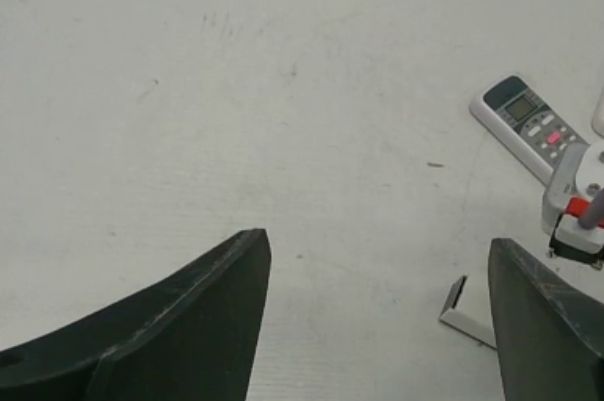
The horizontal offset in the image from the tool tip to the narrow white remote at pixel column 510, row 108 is 8.8 cm right.
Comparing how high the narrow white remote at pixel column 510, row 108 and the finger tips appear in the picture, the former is higher.
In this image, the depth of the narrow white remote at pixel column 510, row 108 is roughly 47.1 cm.
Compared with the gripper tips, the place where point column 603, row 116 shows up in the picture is higher.
